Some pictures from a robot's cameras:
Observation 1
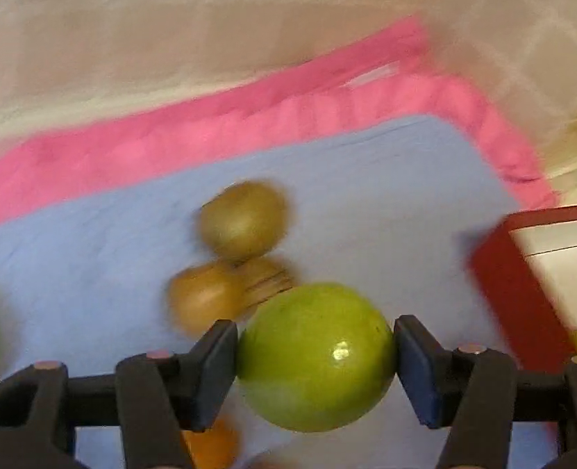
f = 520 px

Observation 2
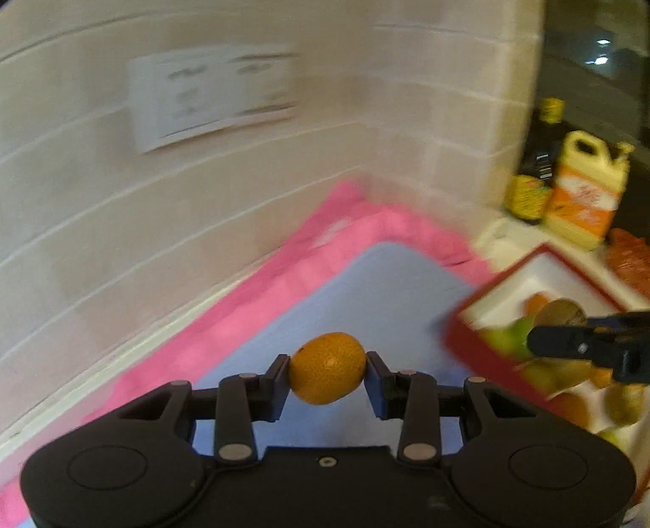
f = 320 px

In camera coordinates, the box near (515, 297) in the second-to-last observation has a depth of 37.1 centimeters.
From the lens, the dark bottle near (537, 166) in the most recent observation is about 49.2 centimeters away.
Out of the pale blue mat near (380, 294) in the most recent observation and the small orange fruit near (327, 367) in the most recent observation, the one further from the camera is the pale blue mat.
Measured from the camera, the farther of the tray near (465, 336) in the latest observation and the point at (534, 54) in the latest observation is the point at (534, 54) in the latest observation.
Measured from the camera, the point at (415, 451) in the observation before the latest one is 29.6 centimeters away.
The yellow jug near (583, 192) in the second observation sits 44.5 centimeters from the camera.
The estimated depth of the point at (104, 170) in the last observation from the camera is 20.5 centimeters.
